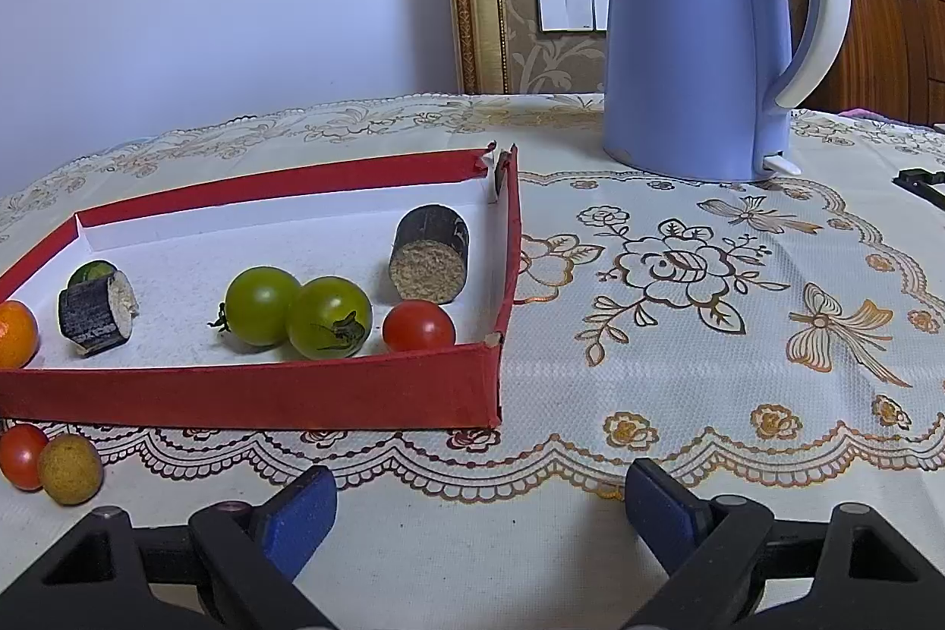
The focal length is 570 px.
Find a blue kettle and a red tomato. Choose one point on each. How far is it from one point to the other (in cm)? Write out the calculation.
Blue kettle: at (705, 81), depth ~ 32.4 cm
Red tomato: at (418, 324), depth ~ 20.1 cm
Gap across the image ~ 23.5 cm
Depth gap = 32.4 - 20.1 = 12.3 cm
Distance = sqrt(gap across the image**2 + depth gap**2) = sqrt(23.5**2 + 12.3**2) = 26.5 cm
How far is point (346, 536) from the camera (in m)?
0.156
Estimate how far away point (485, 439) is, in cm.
18.5
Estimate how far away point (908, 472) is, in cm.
14.7
